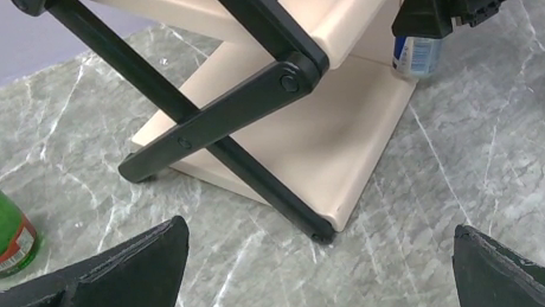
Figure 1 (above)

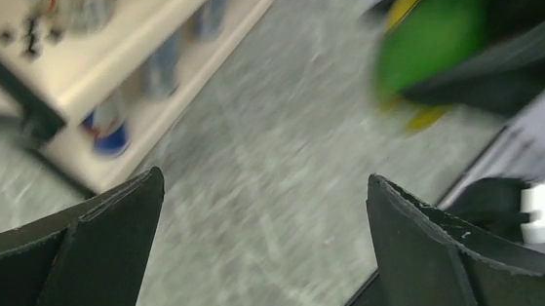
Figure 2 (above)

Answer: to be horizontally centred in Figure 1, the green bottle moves right.
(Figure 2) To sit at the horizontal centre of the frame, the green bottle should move left.
